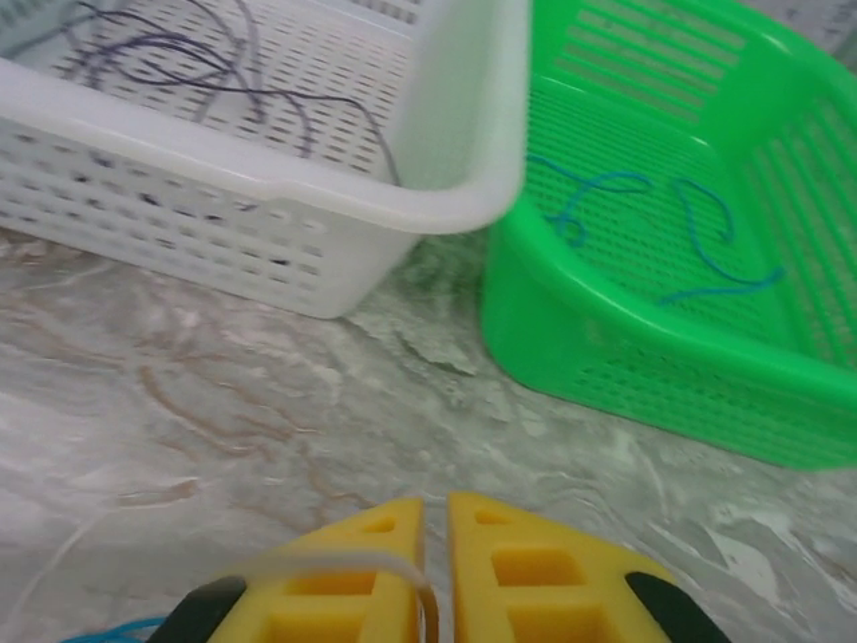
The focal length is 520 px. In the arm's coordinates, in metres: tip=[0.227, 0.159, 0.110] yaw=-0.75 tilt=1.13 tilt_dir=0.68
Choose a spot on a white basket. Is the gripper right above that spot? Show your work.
White basket: pixel (111, 173)
Where the gripper would land: (354, 617)
Error right in the image ≈ -0.091 m
Error up in the image ≈ 0.101 m
Image right, in the arm's axes = (cos(yaw), sin(yaw)) = (cos(-0.75), sin(-0.75)) = (0.732, -0.682)
Image up, in the arm's axes = (-sin(yaw), cos(yaw)) = (0.682, 0.732)
Move = error right × image right + error up × image up = -0.091 × (0.732, -0.682) + 0.101 × (0.682, 0.732) = (0.002, 0.136) m
New position = tip + move = (0.227, 0.159) + (0.002, 0.136) = (0.229, 0.295) m
Distance to move = √(0.002² + 0.136²) = 0.136 m
Lined up (within 0.02 m)? 0.136 ≥ 0.02, so no
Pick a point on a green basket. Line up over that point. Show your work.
Green basket: pixel (671, 90)
Where the gripper would land: (354, 617)
Error right in the image ≈ 0.227 m
Error up in the image ≈ 0.383 m
Image right, in the arm's axes = (cos(yaw), sin(yaw)) = (cos(-0.75), sin(-0.75)) = (0.732, -0.682)
Image up, in the arm's axes = (-sin(yaw), cos(yaw)) = (0.682, 0.732)
Move = error right × image right + error up × image up = 0.227 × (0.732, -0.682) + 0.383 × (0.682, 0.732) = (0.427, 0.126) m
New position = tip + move = (0.227, 0.159) + (0.427, 0.126) = (0.654, 0.285) m
Distance to move = √(0.427² + 0.126²) = 0.445 m
Already lined up (within 0.02 m)? 0.445 ≥ 0.02, so no
